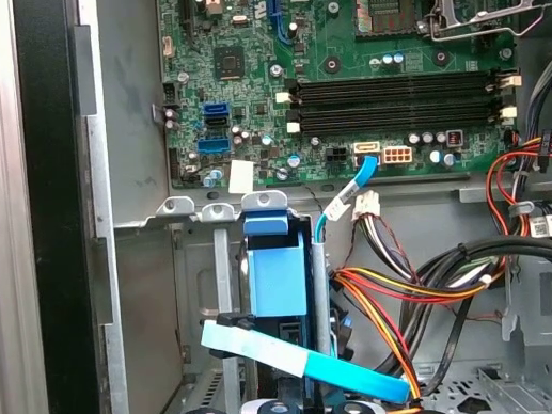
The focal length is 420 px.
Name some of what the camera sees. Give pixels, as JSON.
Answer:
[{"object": "light-blue flat cable", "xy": [306, 361]}]

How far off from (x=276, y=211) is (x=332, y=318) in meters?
0.153

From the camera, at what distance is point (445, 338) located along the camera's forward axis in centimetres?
31.5

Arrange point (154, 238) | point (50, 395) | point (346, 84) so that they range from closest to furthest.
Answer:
point (50, 395) → point (154, 238) → point (346, 84)

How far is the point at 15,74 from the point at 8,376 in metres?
0.245

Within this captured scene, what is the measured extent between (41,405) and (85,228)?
0.893ft

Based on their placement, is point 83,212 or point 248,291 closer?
point 83,212

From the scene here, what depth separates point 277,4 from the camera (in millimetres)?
302

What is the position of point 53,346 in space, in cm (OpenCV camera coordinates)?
(-8.1, 5.1, 15.0)

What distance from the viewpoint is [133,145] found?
25.1cm

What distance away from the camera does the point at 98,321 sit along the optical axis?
0.508 ft

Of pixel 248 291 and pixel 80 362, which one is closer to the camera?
pixel 80 362

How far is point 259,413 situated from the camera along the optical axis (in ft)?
0.356

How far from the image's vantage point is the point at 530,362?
296mm

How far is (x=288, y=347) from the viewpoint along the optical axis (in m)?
0.153

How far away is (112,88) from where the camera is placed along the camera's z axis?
228 mm

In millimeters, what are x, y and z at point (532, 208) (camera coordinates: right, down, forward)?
(162, 1, 265)

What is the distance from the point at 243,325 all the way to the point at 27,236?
0.256 m
